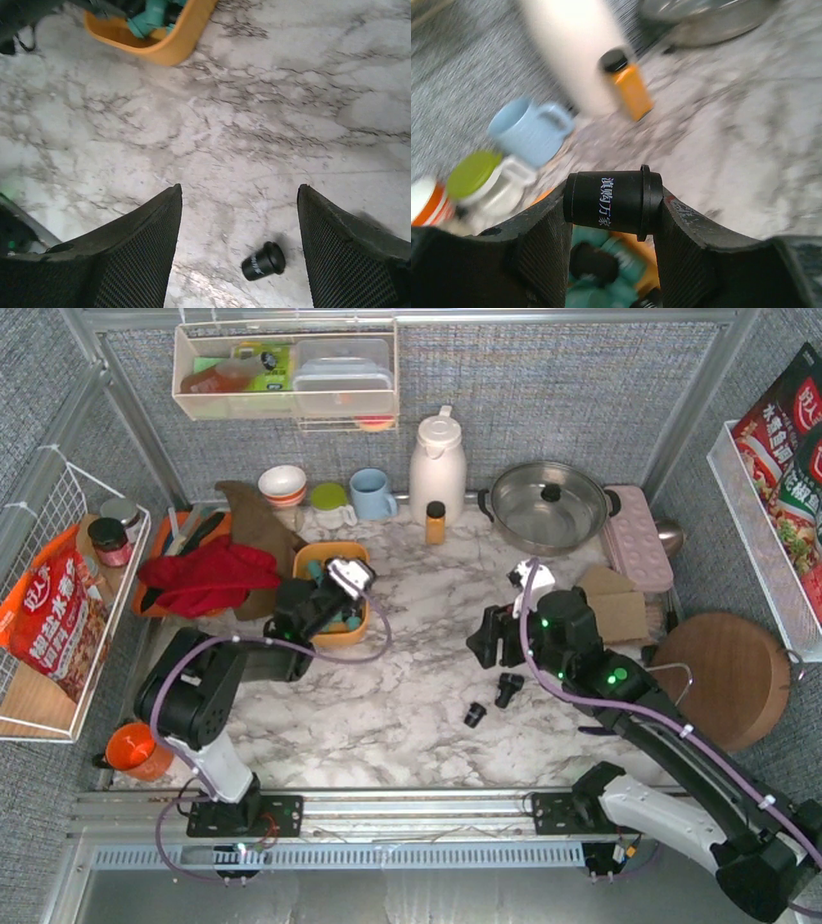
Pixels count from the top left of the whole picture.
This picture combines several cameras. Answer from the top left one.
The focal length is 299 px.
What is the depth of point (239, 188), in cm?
36.4
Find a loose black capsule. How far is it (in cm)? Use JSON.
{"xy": [263, 261], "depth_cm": 31.0}
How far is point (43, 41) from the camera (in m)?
0.523
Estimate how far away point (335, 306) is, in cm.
8.7
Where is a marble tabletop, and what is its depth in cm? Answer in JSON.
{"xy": [363, 89], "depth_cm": 34.8}
